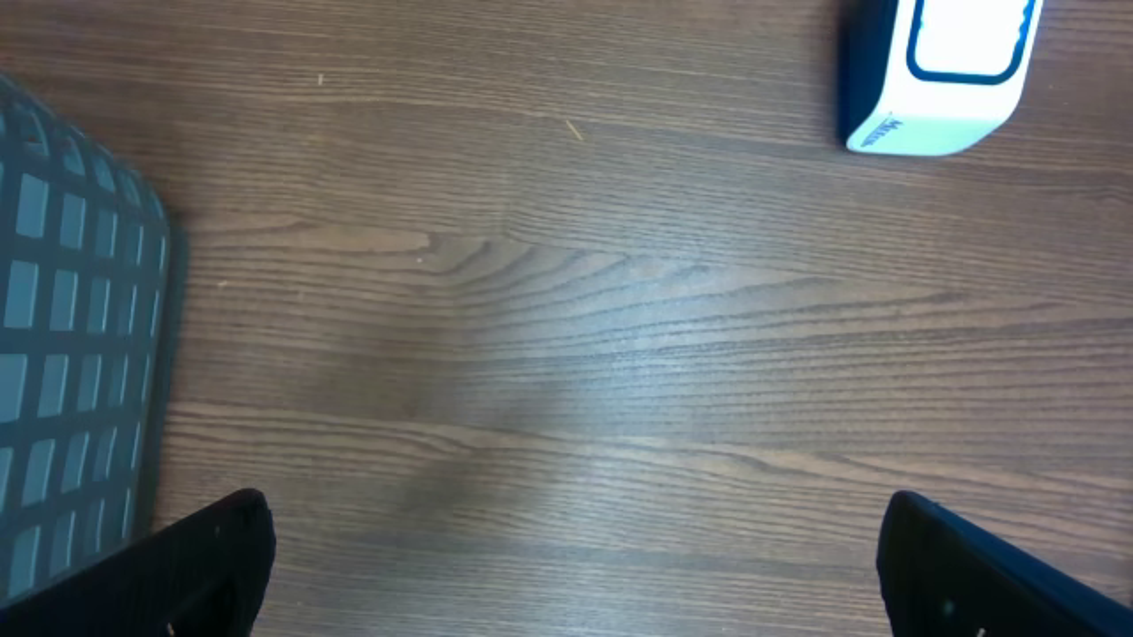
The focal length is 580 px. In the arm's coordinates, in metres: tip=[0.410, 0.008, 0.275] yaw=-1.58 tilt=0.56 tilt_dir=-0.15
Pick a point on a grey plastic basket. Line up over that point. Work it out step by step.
Grey plastic basket: pixel (92, 245)
Where the gripper would land: (529, 415)
Error right in the image ≈ -0.214 m
Error up in the image ≈ 0.085 m
Image right, in the arm's axes = (cos(yaw), sin(yaw)) = (cos(-1.58), sin(-1.58)) = (-0.009, -1.000)
Image up, in the arm's axes = (-sin(yaw), cos(yaw)) = (1.000, -0.009)
Move = error right * image right + error up * image up = -0.214 * (-0.009, -1.000) + 0.085 * (1.000, -0.009) = (0.087, 0.213) m
Target = tip + move = (0.410, 0.008) + (0.087, 0.213) = (0.497, 0.221) m
Distance to move = sqrt(0.087^2 + 0.213^2) = 0.230 m
Already lined up (within 0.02 m)? 0.230 >= 0.02, so no
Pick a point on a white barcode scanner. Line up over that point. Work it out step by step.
White barcode scanner: pixel (933, 61)
Where the gripper would land: (529, 415)
Error right in the image ≈ 0.239 m
Error up in the image ≈ 0.219 m
Image right, in the arm's axes = (cos(yaw), sin(yaw)) = (cos(-1.58), sin(-1.58)) = (-0.009, -1.000)
Image up, in the arm's axes = (-sin(yaw), cos(yaw)) = (1.000, -0.009)
Move = error right * image right + error up * image up = 0.239 * (-0.009, -1.000) + 0.219 * (1.000, -0.009) = (0.217, -0.241) m
Target = tip + move = (0.410, 0.008) + (0.217, -0.241) = (0.627, -0.233) m
Distance to move = sqrt(0.217^2 + (-0.241)^2) = 0.324 m
Already lined up (within 0.02 m)? 0.324 >= 0.02, so no
